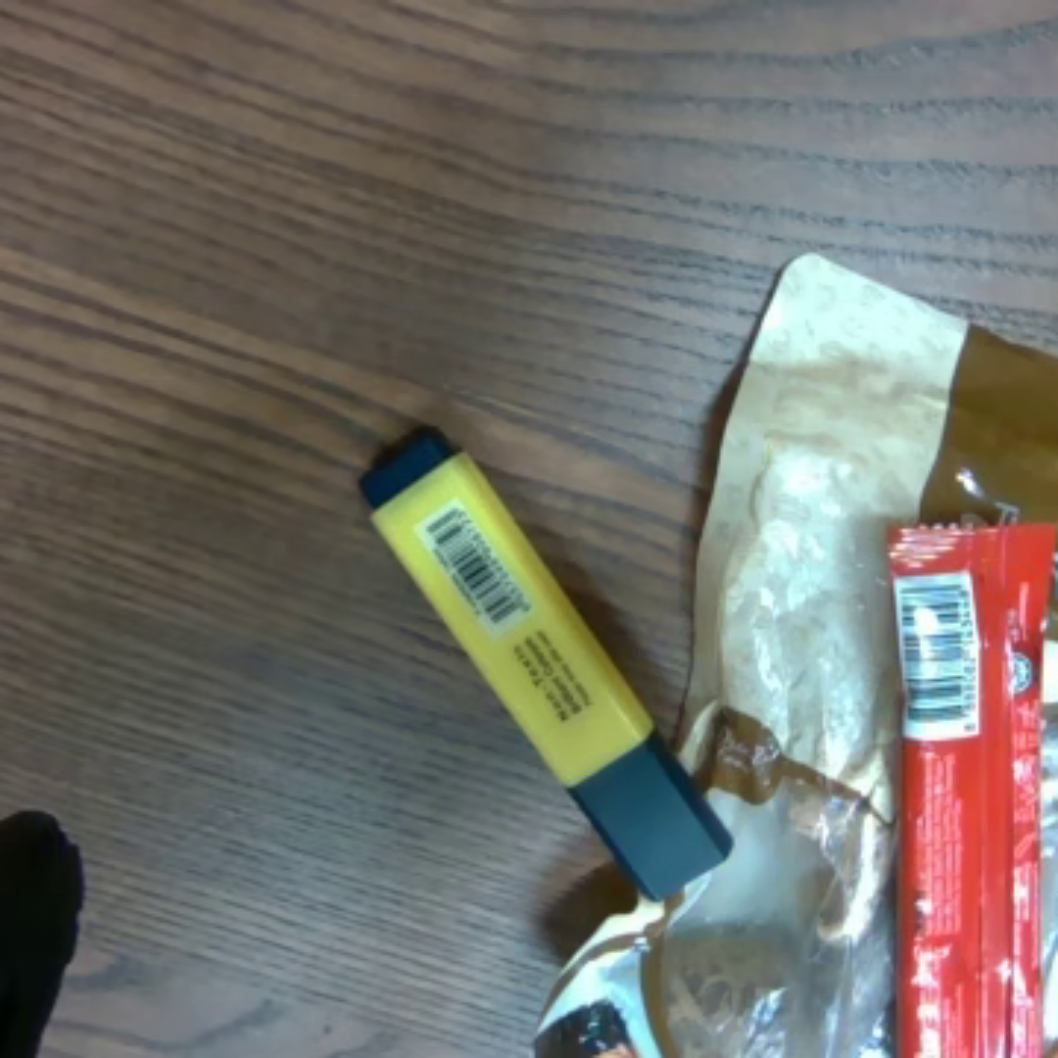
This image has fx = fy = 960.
What depth does the camera see the snack pouch at [909, 421] at? Round it.
=> Somewhere near 0.20 metres.
What is the length of the yellow highlighter at [445, 524] at its widest or tallest, whichever is longer? Round it.
=> Looks like 0.12 metres.
Is the width of the yellow highlighter at [445, 524] above 0.05 metres?
=> No.
How far away from the viewer does the yellow highlighter at [445, 524] sit? Round it.
=> The yellow highlighter at [445, 524] sits about 0.20 metres away.
